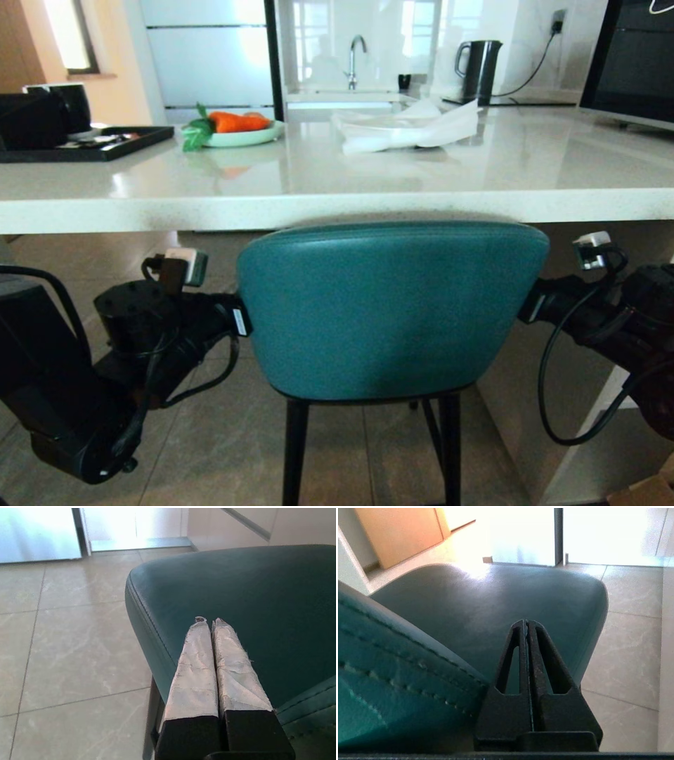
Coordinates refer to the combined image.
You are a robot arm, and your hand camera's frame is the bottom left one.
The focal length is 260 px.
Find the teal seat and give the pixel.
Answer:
[289, 608]

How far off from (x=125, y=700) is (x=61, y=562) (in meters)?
1.25

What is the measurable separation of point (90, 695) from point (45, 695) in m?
0.15

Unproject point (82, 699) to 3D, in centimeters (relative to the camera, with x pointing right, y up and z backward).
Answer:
(-29.8, -23.1, -91.7)

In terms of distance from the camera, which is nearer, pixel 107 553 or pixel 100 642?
pixel 100 642

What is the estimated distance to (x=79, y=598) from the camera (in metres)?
1.45

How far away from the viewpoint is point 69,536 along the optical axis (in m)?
1.57

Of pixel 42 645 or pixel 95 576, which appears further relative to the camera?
pixel 95 576

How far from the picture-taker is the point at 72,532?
1.57 m

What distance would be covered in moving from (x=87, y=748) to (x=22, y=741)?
196 millimetres

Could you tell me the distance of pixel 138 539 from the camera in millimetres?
1783

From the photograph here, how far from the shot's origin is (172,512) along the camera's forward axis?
1.67 m

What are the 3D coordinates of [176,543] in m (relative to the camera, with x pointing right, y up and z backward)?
(0.066, 0.629, -1.810)

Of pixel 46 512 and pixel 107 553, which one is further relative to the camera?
pixel 107 553

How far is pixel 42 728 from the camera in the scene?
82.4 centimetres

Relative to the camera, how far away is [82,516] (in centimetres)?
158.1

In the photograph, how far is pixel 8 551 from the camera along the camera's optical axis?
4.925 ft

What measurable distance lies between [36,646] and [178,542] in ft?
3.80
